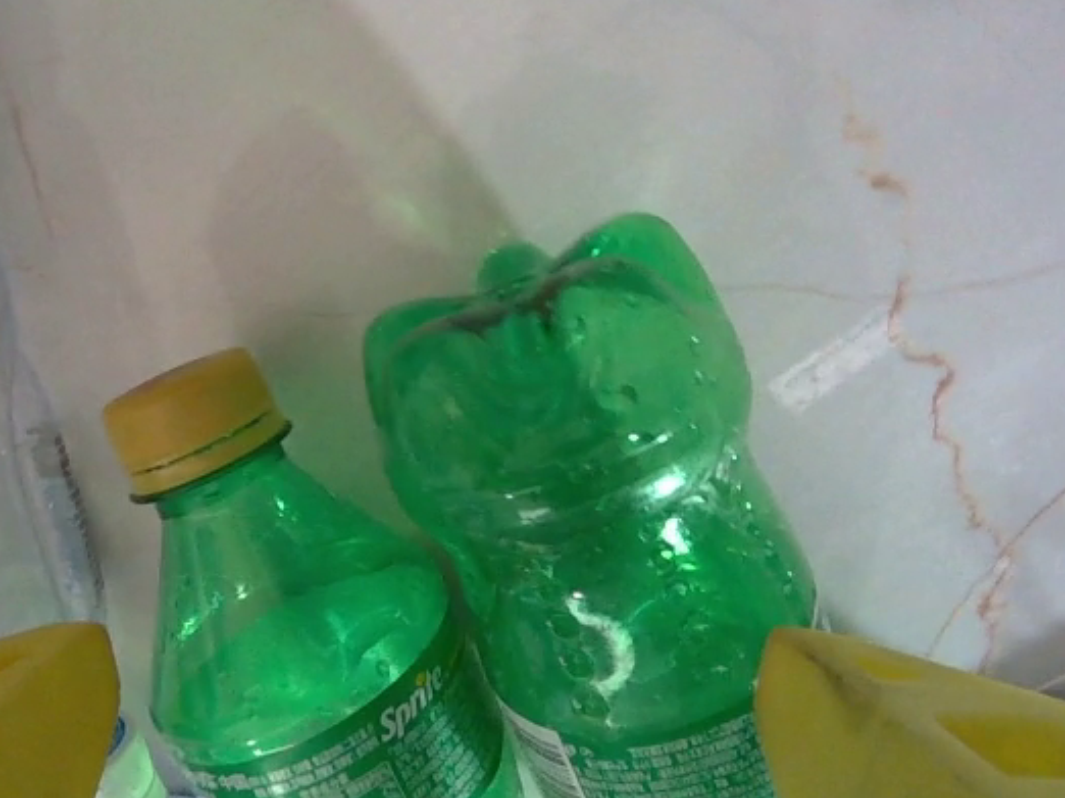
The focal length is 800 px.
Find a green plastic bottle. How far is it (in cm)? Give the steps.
Location: (323, 707)
Endpoints: (151, 709), (444, 584)
Apparent size = sqrt((444 - 151)**2 + (709 - 584)**2) = 319 px
Actual size ~ 5.7 cm
Distance from the camera = focal length * actual size / apparent size = 800 * 5.7 / 319 = 14.3 cm
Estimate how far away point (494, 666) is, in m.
0.135
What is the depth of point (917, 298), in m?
0.152
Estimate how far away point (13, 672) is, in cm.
7.7
